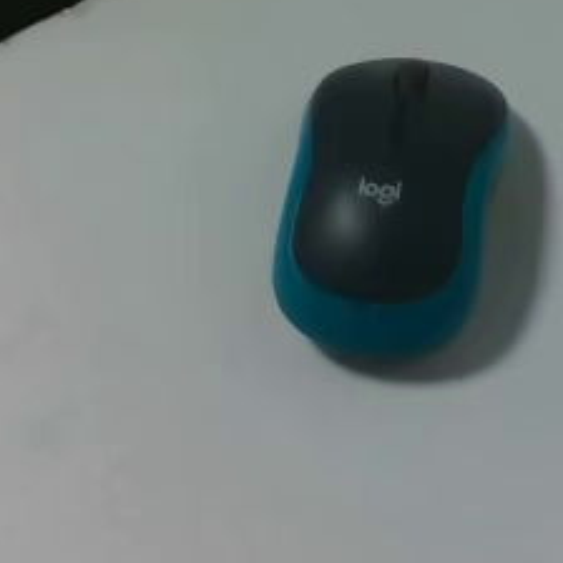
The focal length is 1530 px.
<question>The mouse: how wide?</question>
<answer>5.2 cm</answer>
